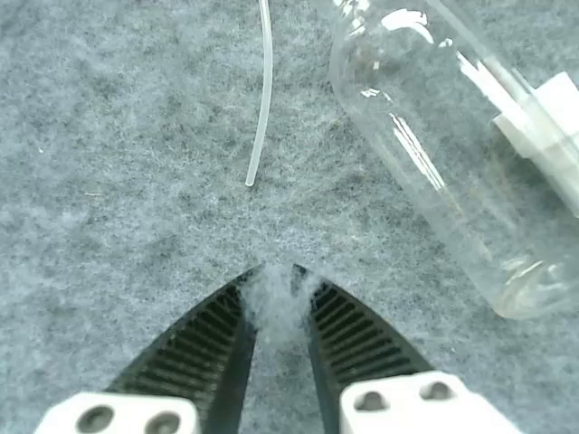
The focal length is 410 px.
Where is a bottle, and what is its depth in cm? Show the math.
Pixel: (421, 83)
Edge pixels: (401, 184), (531, 87)
Span in pixels = sqrt((531 - 401)^2 + (184 - 87)^2) = 162 px
True span: about 5.5 cm
Distance = focal length * true span / span in pixels = 410 * 5.5 / 162 = 13.9 cm
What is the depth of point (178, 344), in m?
0.095
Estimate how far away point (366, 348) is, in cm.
9.3
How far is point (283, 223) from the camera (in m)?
0.140
